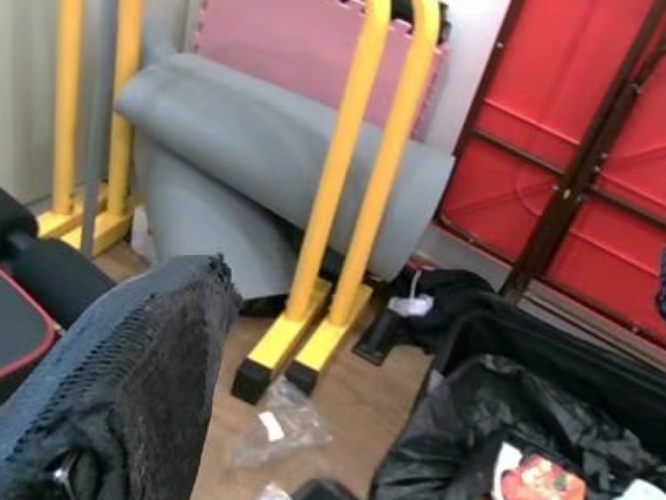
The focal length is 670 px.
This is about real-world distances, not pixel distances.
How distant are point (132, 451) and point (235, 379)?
3.698 ft

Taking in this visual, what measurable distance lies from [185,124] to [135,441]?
1153 mm

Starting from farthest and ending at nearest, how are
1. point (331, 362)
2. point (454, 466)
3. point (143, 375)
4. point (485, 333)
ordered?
1. point (331, 362)
2. point (485, 333)
3. point (454, 466)
4. point (143, 375)

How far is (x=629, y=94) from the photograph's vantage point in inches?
41.44

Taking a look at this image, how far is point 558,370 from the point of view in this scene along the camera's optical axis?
1035 millimetres

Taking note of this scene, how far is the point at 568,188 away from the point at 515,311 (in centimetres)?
27.4

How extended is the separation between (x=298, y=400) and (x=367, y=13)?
0.65 meters

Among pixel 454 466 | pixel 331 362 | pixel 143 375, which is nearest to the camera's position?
pixel 143 375

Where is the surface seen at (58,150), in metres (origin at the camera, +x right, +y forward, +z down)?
(-0.519, 1.294, -0.189)

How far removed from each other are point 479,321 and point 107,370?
3.335 feet

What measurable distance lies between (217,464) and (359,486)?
0.23 metres

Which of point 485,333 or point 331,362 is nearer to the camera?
point 485,333

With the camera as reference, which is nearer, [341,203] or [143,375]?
[143,375]

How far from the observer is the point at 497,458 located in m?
0.97

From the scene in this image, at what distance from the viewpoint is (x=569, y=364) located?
3.362 feet

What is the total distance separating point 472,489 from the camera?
0.85 m

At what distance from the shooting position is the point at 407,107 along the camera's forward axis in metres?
1.04

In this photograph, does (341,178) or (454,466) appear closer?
(454,466)

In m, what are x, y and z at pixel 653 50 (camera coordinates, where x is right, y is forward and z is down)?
(0.513, 1.027, -0.319)

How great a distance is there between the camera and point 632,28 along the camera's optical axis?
1.06 meters

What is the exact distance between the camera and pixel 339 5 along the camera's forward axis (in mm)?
1307

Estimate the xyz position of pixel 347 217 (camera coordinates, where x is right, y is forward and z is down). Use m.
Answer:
(0.028, 1.204, -0.058)

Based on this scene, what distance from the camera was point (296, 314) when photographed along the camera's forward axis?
1282 mm
